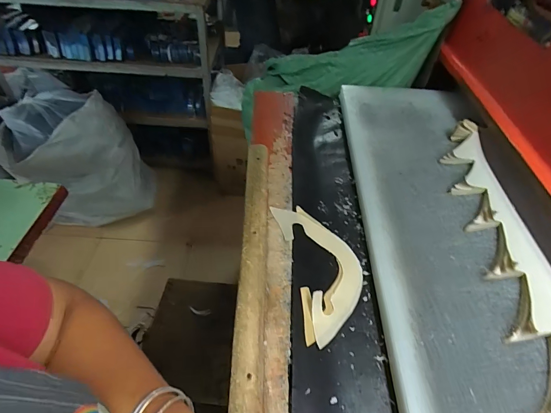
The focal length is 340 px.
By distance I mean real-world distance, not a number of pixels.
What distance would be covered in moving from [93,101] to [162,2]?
60.3 cm

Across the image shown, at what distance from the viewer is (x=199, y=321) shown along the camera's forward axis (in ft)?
4.742

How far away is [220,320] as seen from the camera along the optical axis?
1443mm

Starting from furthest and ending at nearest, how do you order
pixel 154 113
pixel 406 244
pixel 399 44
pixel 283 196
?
pixel 154 113, pixel 399 44, pixel 283 196, pixel 406 244

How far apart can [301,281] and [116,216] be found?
150.0cm

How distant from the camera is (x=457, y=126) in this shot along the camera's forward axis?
2.583 feet

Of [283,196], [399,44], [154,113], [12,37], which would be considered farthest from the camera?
[154,113]

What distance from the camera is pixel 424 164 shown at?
2.427 ft

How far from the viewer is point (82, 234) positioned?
5.738 ft

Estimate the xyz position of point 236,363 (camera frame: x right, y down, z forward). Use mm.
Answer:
(-49, 196, 418)

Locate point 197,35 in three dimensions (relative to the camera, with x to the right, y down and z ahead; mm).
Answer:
(-379, -829, 1715)

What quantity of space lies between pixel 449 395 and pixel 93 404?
41.2 cm

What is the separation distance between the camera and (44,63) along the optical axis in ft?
4.851

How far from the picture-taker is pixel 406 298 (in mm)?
522

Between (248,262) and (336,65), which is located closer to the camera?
(248,262)

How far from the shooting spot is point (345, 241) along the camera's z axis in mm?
631

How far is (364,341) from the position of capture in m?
0.504

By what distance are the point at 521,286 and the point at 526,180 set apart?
287 millimetres

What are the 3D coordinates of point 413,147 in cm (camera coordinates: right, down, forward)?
(30.8, -13.1, 77.7)

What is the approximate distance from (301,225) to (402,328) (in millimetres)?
243

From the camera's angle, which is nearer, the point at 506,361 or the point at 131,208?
the point at 506,361

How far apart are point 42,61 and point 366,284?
5.333 feet

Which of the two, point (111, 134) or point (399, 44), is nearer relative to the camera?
point (399, 44)
